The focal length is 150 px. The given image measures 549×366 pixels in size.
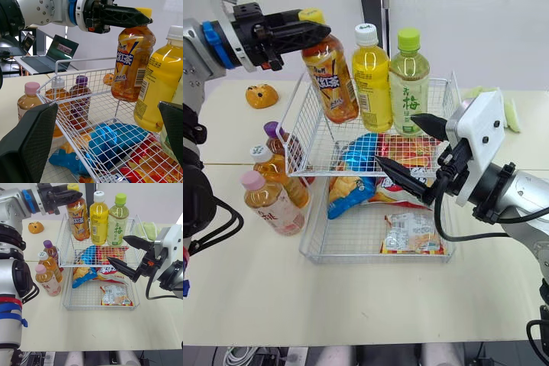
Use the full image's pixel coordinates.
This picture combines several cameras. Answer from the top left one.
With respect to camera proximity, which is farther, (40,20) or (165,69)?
(40,20)

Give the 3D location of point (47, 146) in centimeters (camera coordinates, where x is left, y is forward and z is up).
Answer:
(2.4, 8.3, -3.0)

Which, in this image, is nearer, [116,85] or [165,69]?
[165,69]

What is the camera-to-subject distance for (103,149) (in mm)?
273

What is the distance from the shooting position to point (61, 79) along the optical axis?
1.167 ft

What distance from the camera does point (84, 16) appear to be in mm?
247

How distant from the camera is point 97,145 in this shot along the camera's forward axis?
10.62 inches

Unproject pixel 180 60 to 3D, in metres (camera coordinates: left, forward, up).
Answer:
(-0.115, 0.188, 0.040)

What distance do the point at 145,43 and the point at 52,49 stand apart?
1.237 m

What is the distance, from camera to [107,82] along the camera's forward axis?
2.297 feet

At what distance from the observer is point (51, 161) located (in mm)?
313

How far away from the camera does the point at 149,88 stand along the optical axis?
0.218 metres

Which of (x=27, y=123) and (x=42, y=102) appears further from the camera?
(x=42, y=102)

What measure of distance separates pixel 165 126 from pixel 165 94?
0.402 feet

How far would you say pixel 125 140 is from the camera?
29.7cm

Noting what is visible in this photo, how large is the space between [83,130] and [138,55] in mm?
177

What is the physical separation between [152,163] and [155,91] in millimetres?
140
